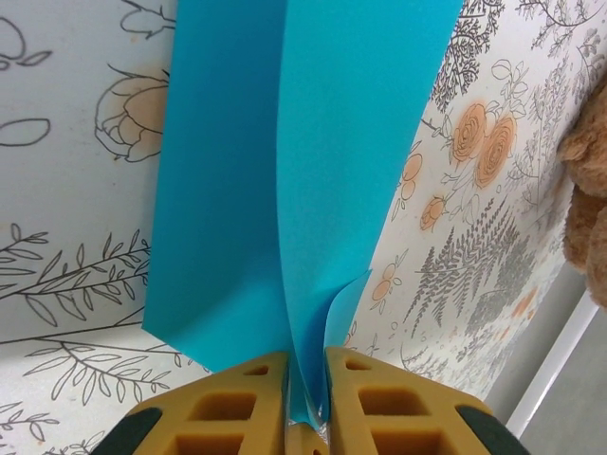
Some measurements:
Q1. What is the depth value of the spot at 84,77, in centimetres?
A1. 6.4 cm.

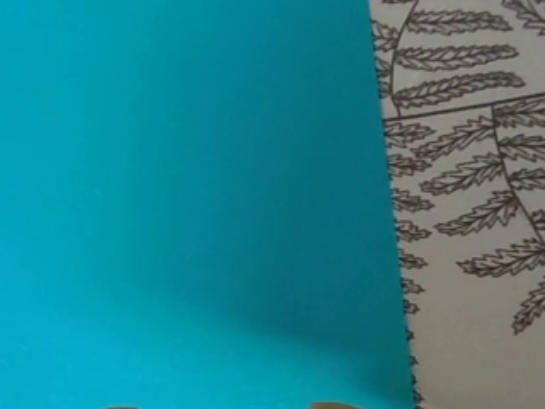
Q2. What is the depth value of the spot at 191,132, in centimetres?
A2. 10.6 cm.

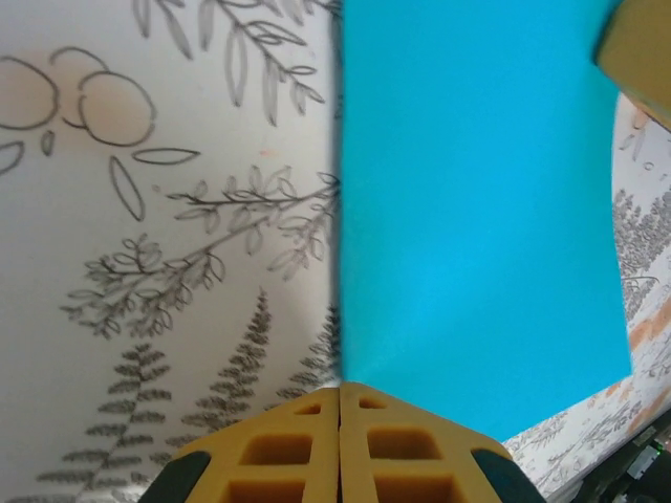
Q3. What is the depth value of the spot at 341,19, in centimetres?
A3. 6.5 cm.

